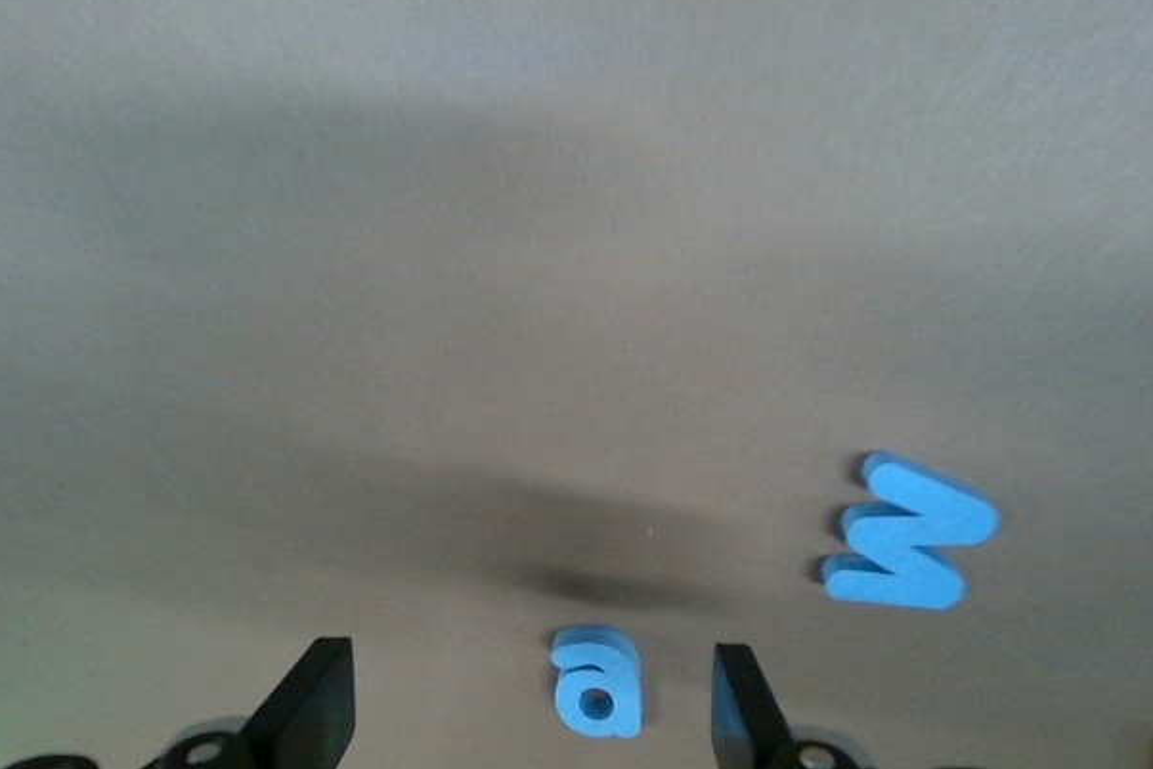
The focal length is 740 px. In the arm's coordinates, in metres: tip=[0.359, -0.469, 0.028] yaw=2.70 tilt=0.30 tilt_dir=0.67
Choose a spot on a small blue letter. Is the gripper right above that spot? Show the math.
Small blue letter: pixel (597, 659)
Going straight down, the gripper lands at: (561, 587)
Gap right in the image ≈ 0.010 m
Gap up in the image ≈ -0.017 m
Image right, in the arm's axes = (cos(yaw), sin(yaw)) = (cos(2.70), sin(2.70)) = (-0.904, 0.427)
Image up, in the arm's axes = (-sin(yaw), cos(yaw)) = (-0.427, -0.904)
Move = gap right × image right + gap up × image up = 0.010 × (-0.904, 0.427) + (-0.017) × (-0.427, -0.904) = (-0.002, 0.020) m
Target = tip + move = (0.359, -0.469) + (-0.002, 0.020) = (0.357, -0.449) m
Distance to move = √((-0.002)² + 0.020²) = 0.02010 m
Lined up (within 0.02 m)? 0.02010 ≥ 0.02, so no
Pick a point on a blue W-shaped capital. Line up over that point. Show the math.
Blue W-shaped capital: pixel (928, 511)
Going straight down, the gripper lands at: (561, 587)
Gap right in the image ≈ 0.089 m
Gap up in the image ≈ 0.032 m
Image right, in the arm's axes = (cos(yaw), sin(yaw)) = (cos(2.70), sin(2.70)) = (-0.904, 0.427)
Image up, in the arm's axes = (-sin(yaw), cos(yaw)) = (-0.427, -0.904)
Move = gap right × image right + gap up × image up = 0.089 × (-0.904, 0.427) + 0.032 × (-0.427, -0.904) = (-0.094, 0.009) m
Target = tip + move = (0.359, -0.469) + (-0.094, 0.009) = (0.265, -0.460) m
Distance to move = √((-0.094)² + 0.009²) = 0.094 m
Lined up to begin with (within 0.02 m)? 0.094 ≥ 0.02, so no
